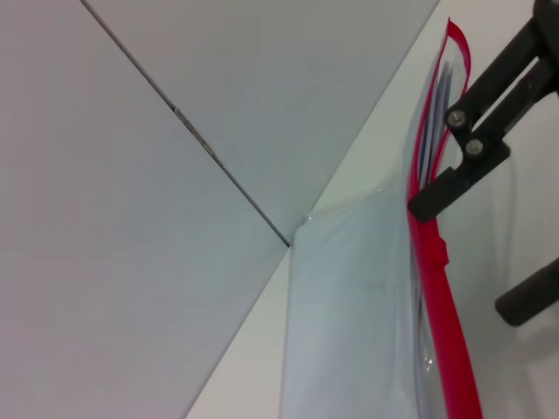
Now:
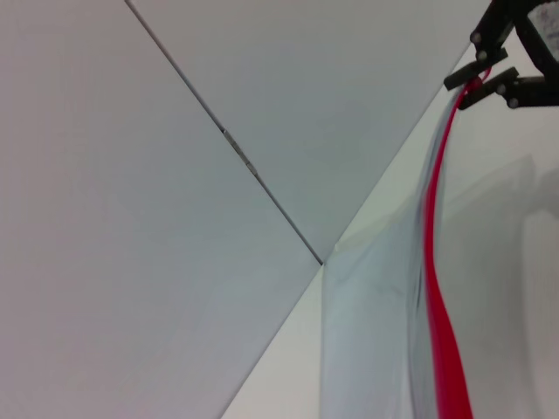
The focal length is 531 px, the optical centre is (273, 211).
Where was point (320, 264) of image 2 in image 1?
[287, 247]
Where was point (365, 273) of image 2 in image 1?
[333, 253]
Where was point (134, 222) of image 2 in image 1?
[79, 212]
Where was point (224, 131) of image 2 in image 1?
[174, 109]
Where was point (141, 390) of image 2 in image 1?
[98, 391]
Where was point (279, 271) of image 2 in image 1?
[244, 256]
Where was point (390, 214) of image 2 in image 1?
[357, 190]
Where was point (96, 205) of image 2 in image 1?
[33, 196]
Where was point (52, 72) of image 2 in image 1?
out of view
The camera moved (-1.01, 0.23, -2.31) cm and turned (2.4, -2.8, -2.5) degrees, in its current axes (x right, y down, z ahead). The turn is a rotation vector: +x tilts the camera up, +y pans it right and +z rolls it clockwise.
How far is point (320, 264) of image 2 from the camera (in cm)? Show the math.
Match in image 1: (287, 247)
Lens distortion: small
Without the rotation = (287, 247) rotated by (-2.4, 2.8, 2.5) degrees = (311, 271)
Shift in x = 311 − 320 = -9 px, too small to triangulate
Depth by eye ≈ 47.7 cm
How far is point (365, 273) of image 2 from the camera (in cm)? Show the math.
Match in image 1: (333, 253)
Lens distortion: small
Without the rotation = (333, 253) rotated by (-2.4, 2.8, 2.5) degrees = (357, 279)
Shift in x = 357 − 365 = -8 px, too small to triangulate
Depth by eye ≈ 43.8 cm
